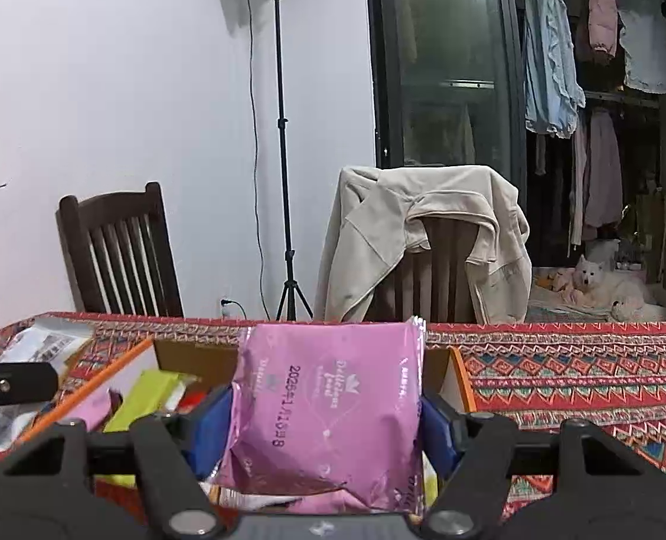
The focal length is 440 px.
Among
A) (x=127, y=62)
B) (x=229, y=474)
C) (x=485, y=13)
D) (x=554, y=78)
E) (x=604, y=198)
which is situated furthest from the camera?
(x=604, y=198)

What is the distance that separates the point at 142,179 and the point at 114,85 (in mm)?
290

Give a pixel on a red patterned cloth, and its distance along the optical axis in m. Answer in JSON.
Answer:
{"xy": [619, 396], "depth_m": 0.411}

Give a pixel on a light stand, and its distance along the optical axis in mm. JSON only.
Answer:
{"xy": [282, 130], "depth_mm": 1791}

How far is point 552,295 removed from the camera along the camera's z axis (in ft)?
9.82

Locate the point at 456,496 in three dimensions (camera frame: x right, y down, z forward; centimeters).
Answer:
(2.0, 3.6, 6.1)

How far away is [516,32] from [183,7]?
4.851 ft

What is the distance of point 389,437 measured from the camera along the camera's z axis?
0.375 ft

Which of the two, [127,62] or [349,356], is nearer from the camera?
[349,356]

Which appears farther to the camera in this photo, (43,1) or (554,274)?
(554,274)

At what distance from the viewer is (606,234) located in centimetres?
323.4

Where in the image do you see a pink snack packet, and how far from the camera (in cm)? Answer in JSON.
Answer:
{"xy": [329, 414], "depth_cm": 12.0}

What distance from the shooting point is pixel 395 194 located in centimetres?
116.7

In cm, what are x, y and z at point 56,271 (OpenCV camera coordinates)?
(-61.3, -0.3, 83.9)

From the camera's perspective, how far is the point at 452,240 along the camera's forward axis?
3.864ft

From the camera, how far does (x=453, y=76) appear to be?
190.5 cm

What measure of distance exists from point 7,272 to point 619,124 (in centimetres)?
388.7

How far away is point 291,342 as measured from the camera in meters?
0.14

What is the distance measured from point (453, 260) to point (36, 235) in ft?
3.43

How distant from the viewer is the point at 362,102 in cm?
186.0
